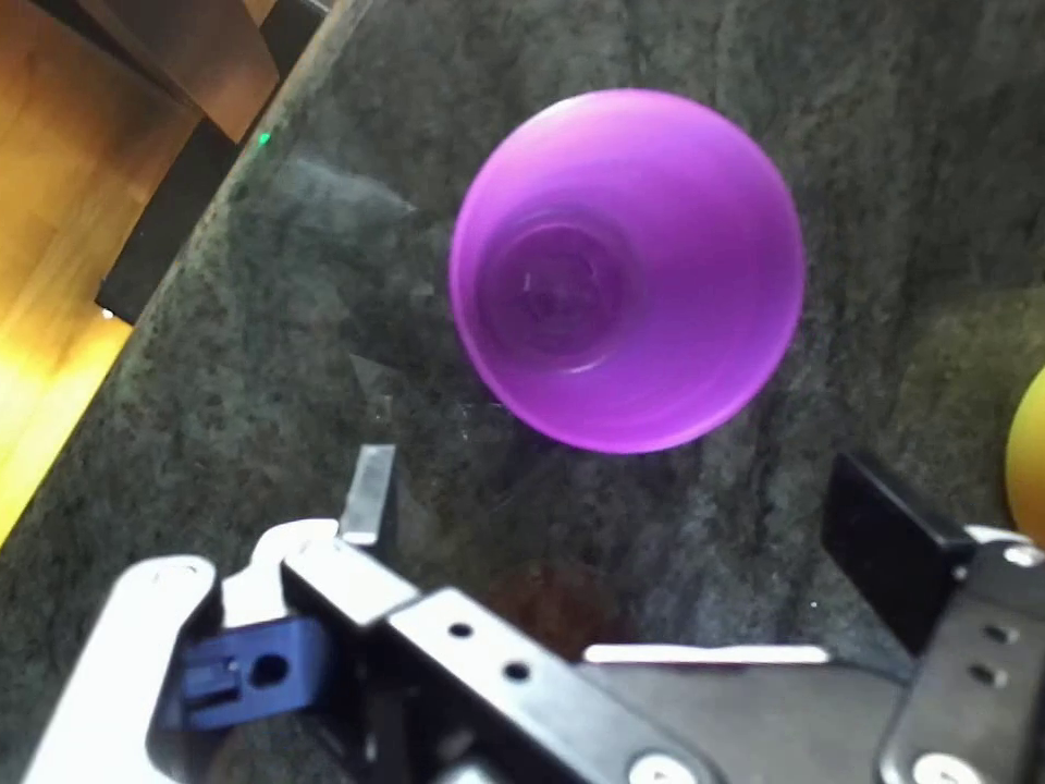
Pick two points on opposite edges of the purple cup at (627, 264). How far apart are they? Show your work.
Actual size ≈ 7.6 cm
Edges: (627, 89), (627, 452)
Size in pixels = 452 − 89 = 363 px
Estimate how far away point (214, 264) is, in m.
0.248
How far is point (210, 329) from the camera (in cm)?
24.9
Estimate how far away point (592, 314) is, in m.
0.251
